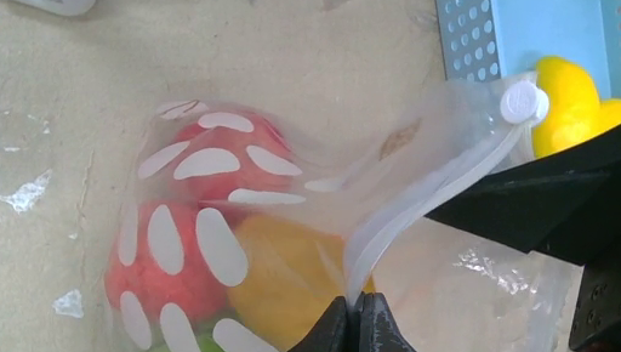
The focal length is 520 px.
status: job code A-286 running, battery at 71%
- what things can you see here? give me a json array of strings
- ["clear plastic bag with white oval shapes", "red round items in the bag", "orange round item in the bag", "green item in the bag", "blue basket with holes", "yellow fruit", "black gripper"]
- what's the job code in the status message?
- the job code is A-286.
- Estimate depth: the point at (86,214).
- 13.6 in
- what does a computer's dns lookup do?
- turns a domain name into an ip address
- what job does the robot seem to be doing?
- handling or closing a bag of produce
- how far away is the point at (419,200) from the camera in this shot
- 6.2 in
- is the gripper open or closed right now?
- it looks closed, pinching the edge of the plastic bag.
